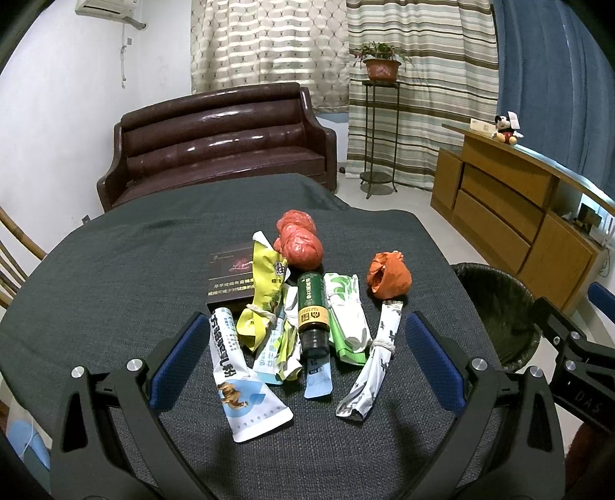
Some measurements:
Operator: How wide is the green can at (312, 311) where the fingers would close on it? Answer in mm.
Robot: 19 mm
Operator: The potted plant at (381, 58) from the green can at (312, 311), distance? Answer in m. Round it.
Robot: 1.86 m
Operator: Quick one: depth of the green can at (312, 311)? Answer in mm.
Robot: 152 mm
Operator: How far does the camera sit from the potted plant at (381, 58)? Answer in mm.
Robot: 1239 mm
